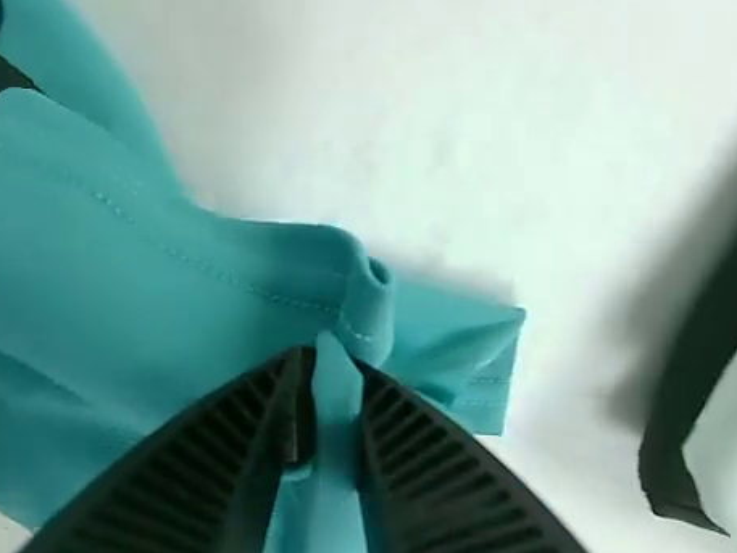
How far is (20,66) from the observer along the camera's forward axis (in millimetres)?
170

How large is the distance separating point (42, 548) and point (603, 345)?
0.532 feet

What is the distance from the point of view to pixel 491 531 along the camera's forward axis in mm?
89

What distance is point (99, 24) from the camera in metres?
0.175

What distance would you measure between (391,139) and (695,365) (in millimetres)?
102

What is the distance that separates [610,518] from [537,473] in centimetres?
2.9

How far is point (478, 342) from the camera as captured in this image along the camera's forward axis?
0.192 metres

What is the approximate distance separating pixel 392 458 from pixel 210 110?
0.112 m

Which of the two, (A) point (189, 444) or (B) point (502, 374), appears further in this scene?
(B) point (502, 374)

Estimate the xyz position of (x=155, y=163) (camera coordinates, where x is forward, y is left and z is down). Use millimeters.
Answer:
(177, 52, -28)

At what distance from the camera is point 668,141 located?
188mm

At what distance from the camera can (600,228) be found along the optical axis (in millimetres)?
195

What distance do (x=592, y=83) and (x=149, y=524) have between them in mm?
148

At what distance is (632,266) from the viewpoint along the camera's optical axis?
0.199 meters

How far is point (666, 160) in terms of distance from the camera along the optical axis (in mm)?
190

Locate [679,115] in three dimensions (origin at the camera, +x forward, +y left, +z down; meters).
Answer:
(0.186, -0.079, -0.041)

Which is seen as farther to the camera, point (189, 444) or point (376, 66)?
point (376, 66)

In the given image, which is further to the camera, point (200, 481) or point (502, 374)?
point (502, 374)

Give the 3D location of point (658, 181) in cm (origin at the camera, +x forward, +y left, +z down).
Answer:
(19.2, -7.6, -2.5)

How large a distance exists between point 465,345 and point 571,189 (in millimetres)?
50

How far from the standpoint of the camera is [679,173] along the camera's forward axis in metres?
0.191
